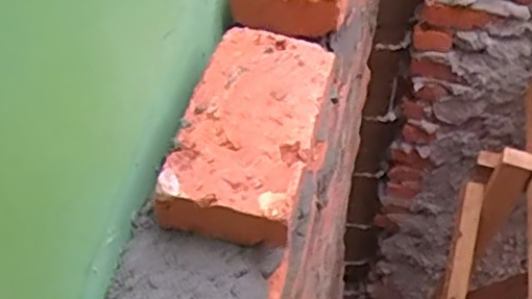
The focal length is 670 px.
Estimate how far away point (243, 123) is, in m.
0.516
